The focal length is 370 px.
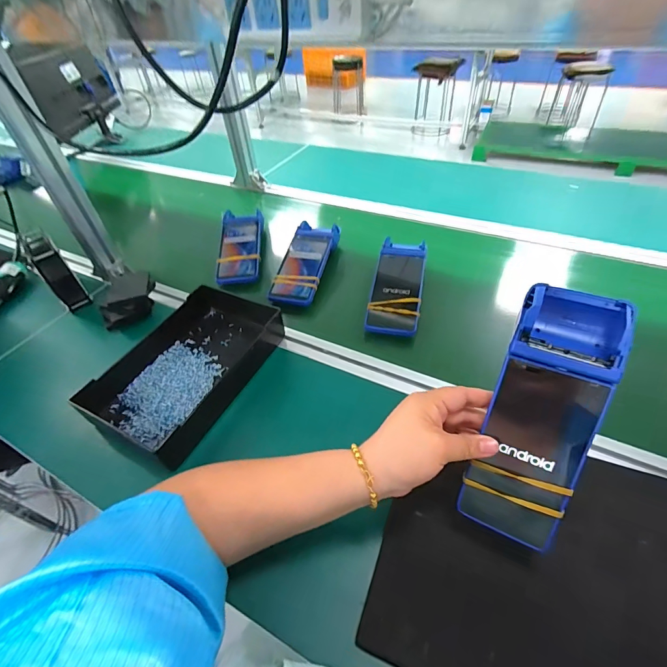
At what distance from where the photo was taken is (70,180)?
623mm

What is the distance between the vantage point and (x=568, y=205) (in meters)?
1.305

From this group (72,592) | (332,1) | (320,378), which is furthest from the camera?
(320,378)

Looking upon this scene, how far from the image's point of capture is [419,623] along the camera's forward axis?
0.332 m

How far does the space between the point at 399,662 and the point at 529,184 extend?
4.787 feet

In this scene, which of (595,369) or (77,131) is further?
(77,131)

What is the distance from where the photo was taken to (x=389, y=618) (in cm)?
33.6

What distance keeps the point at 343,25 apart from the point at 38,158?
499mm

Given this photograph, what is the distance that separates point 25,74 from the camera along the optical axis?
1.062m

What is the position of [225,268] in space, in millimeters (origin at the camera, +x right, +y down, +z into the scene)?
(-209, -126, 717)

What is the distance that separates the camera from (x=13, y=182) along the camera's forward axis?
1295 mm

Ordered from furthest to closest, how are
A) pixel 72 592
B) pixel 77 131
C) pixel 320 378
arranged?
pixel 77 131, pixel 320 378, pixel 72 592

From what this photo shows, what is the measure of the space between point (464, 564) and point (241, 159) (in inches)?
37.65

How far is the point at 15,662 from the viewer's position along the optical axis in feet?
0.599

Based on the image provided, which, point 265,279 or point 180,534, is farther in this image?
point 265,279

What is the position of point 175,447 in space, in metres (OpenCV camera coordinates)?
(-0.183, 0.132, 0.433)

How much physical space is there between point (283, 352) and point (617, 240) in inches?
52.57

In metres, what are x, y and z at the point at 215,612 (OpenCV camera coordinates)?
(-0.089, 0.211, 0.282)

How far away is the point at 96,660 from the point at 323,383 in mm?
417

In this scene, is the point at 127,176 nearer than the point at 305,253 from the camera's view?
No

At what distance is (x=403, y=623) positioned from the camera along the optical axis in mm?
333

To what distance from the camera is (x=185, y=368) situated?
1.808ft

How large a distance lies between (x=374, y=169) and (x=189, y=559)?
1267 mm
